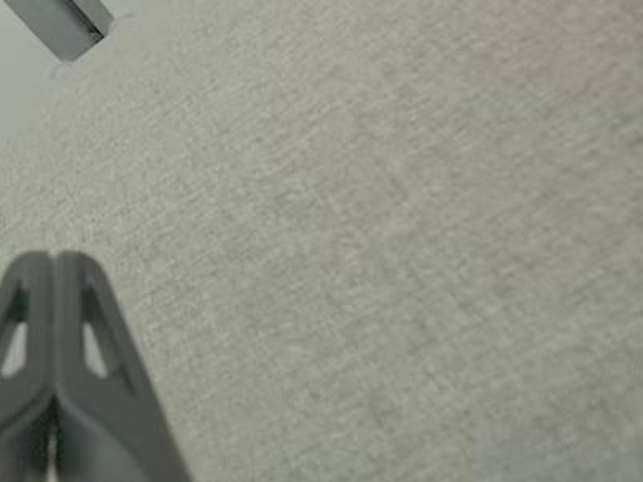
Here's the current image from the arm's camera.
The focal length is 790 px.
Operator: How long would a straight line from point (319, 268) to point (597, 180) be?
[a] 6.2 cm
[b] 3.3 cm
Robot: a
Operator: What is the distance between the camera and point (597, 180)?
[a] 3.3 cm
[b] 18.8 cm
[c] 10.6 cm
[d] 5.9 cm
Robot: b
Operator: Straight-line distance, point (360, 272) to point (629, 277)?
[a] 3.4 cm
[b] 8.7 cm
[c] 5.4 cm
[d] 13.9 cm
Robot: c
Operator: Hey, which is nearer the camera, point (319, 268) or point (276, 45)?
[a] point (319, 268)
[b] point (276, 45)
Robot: a
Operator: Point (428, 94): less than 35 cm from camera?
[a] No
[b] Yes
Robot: b
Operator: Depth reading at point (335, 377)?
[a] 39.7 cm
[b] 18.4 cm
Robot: b
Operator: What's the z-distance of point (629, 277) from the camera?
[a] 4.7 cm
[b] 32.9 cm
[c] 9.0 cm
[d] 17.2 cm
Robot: d
